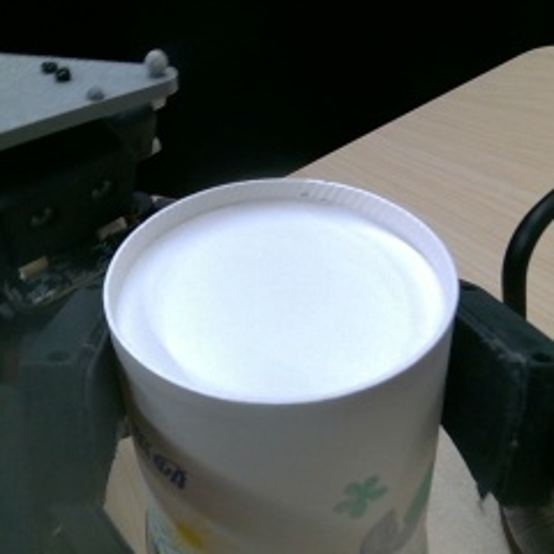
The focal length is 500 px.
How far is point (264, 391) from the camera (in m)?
0.063
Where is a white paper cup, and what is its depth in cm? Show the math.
Position in the image: (282, 282)
Endpoints: (123, 365), (446, 365)
Size in pixels = 446 − 123 = 323 px
Real size ≈ 4.4 cm
Depth = focal length × real size / size in pixels = 500 × 4.4 / 323 = 6.8 cm
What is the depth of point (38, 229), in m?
0.139
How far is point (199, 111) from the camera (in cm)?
85.4
